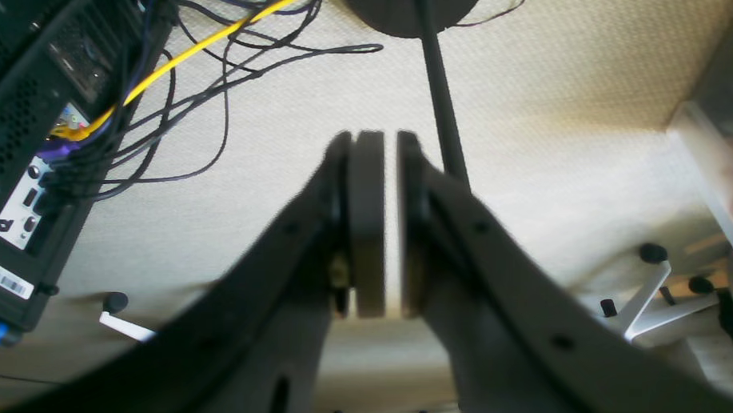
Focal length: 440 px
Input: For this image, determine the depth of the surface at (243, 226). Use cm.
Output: 119.5cm
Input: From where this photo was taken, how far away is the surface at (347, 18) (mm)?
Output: 682mm
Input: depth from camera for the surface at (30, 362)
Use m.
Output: 2.156m
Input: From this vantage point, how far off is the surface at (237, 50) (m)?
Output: 0.712m
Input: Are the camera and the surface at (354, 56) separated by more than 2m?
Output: no
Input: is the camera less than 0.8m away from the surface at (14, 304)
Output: yes
